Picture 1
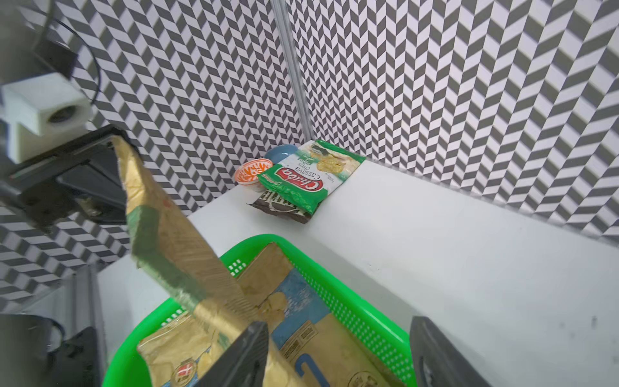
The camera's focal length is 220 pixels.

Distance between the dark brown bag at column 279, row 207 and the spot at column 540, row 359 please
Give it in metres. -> 0.503 m
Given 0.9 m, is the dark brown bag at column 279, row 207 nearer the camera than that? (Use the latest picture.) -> yep
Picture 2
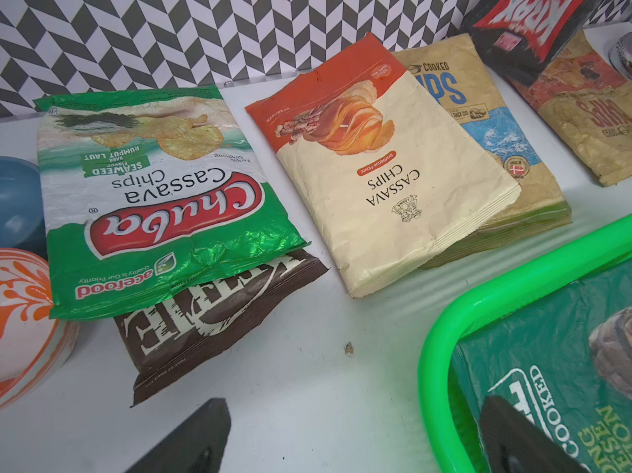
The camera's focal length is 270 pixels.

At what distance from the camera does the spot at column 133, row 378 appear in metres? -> 0.246 m
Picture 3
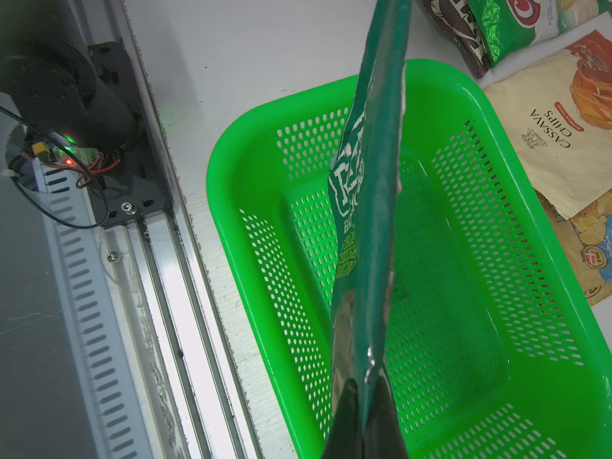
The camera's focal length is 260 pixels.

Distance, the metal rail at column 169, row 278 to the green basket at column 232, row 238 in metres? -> 0.137 m
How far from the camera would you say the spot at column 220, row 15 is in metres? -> 0.373 m
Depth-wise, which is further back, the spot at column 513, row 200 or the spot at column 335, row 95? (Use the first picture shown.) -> the spot at column 335, row 95
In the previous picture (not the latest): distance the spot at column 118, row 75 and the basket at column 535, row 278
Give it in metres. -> 0.519 m
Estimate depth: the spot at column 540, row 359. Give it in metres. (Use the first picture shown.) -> 0.278 m
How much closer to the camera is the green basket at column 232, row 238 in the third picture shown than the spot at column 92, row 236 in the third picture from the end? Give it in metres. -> 0.314 m
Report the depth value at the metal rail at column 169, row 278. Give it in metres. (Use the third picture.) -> 0.302 m
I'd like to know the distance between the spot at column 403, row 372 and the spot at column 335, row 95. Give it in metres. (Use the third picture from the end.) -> 0.635 m
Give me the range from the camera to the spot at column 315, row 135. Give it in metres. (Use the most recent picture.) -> 0.258 m
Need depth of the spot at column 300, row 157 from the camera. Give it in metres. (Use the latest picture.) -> 0.271 m
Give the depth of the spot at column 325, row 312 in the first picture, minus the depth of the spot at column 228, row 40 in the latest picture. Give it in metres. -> -0.076 m
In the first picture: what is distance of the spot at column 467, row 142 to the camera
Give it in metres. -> 0.452 m
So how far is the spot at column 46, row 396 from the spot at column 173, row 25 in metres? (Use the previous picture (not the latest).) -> 0.398 m
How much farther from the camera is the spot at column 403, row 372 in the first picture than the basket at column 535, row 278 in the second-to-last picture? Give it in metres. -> 0.073 m
